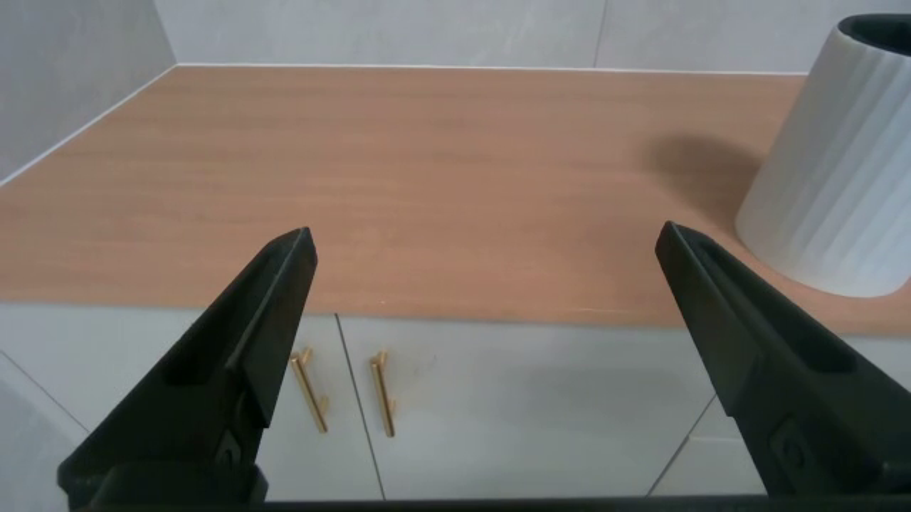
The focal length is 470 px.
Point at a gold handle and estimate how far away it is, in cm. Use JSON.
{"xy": [318, 406], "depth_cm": 53.4}
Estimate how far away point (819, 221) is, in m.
0.388
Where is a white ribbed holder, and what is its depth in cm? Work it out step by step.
Position in the image: (823, 218)
Endpoints: (823, 47), (823, 289)
Apparent size = 289 - 47 = 242 px
True size ~ 20.4 cm
Distance = focal length * true size / apparent size = 470 * 20.4 / 242 = 39.6 cm
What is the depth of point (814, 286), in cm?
41.6
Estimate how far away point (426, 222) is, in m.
0.495
